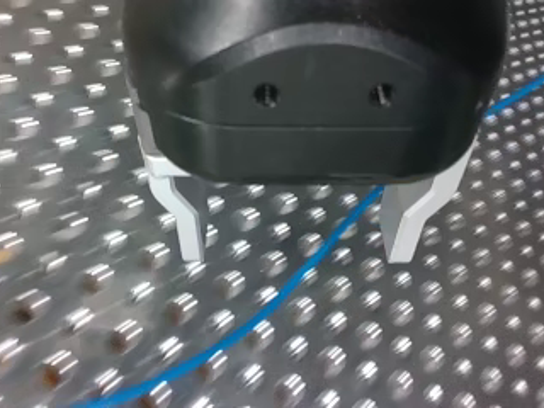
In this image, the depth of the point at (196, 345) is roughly 16 cm.
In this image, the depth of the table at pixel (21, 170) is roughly 17 cm.
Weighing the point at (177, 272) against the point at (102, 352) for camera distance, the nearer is the point at (102, 352).
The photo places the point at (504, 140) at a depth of 30 cm.
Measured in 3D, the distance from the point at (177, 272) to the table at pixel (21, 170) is 6 cm.
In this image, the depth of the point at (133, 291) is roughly 16 cm.
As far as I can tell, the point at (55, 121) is 18 cm from the camera.
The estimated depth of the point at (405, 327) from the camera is 20 cm.
